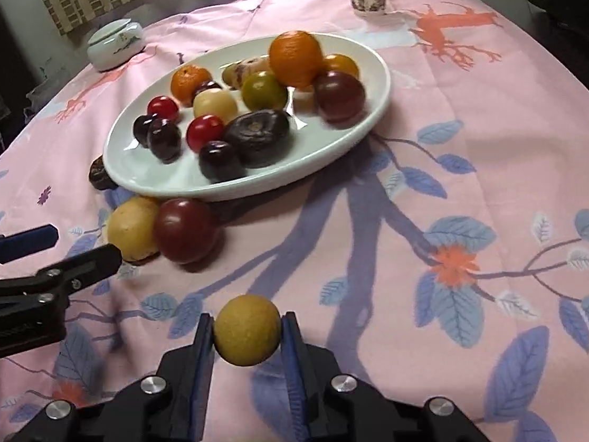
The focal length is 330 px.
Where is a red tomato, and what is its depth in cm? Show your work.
Location: (208, 128)
Edges: (186, 141), (221, 120)
Apparent size = √((221 − 186)² + (141 − 120)²) = 41 px
True size ≈ 3.0 cm
Distance from the camera = focal length × true size ÷ apparent size = 330 × 3.0 ÷ 41 = 24.1 cm
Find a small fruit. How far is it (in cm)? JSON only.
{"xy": [246, 328], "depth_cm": 10.7}
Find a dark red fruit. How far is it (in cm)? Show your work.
Location: (184, 223)
Edges: (170, 199), (199, 260)
Apparent size = √((199 − 170)² + (260 − 199)²) = 68 px
True size ≈ 3.8 cm
Distance from the camera = focal length × true size ÷ apparent size = 330 × 3.8 ÷ 68 = 18.4 cm
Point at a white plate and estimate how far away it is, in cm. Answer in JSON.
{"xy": [155, 176], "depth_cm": 25.2}
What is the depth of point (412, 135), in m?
0.203
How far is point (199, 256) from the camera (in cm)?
18.3
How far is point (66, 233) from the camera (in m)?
0.261
